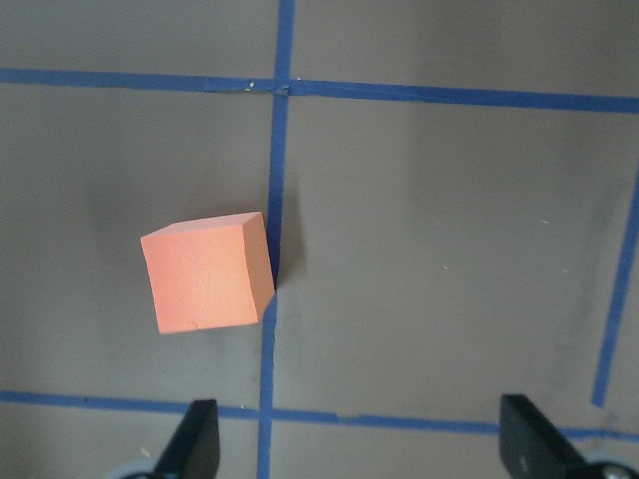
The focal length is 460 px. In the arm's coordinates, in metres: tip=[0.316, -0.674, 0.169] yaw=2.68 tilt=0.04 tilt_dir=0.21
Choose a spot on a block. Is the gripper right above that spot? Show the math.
Block: pixel (207, 263)
Going straight down, the gripper lands at: (348, 292)
Offset right in the image ~ -0.081 m
Offset up in the image ~ 0.032 m
Image right, in the arm's axes = (cos(yaw), sin(yaw)) = (cos(2.68), sin(2.68)) = (-0.895, 0.445)
Image up, in the arm's axes = (-sin(yaw), cos(yaw)) = (-0.445, -0.895)
Move = offset right * image right + offset up * image up = -0.081 * (-0.895, 0.445) + 0.032 * (-0.445, -0.895) = (0.058, -0.065) m
Target = tip + move = (0.316, -0.674) + (0.058, -0.065) = (0.374, -0.739) m
Distance to move = sqrt(0.058**2 + (-0.065)**2) = 0.087 m
Lined up (within 0.02 m)? 0.087 >= 0.02, so no
